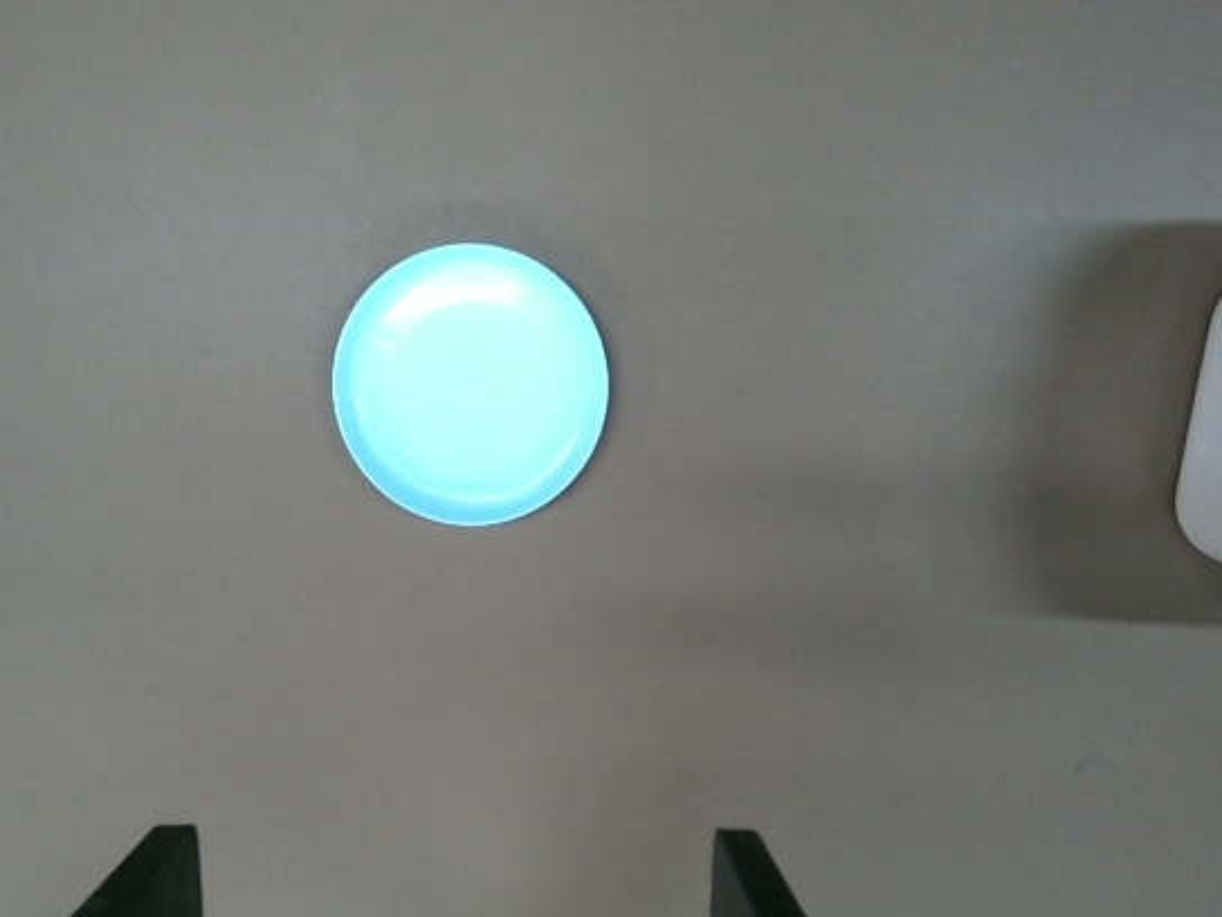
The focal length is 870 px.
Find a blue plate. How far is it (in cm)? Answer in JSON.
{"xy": [470, 365], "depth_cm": 58.5}
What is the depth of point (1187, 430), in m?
0.559
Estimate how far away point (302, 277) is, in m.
0.587
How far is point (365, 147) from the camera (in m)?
0.566
